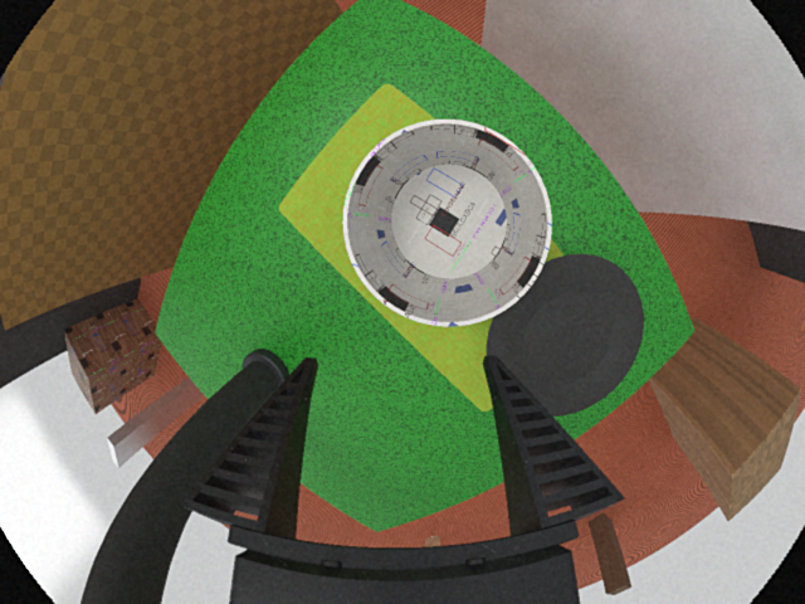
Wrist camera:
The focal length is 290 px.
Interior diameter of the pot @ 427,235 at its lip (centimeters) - 15.9 cm
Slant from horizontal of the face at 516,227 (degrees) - 81°
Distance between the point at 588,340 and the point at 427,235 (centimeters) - 25.6 cm
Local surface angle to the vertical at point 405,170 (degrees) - 9°
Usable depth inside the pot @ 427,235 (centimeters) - 11.6 cm
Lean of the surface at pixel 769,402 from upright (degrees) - 0°
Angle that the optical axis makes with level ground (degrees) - 70°
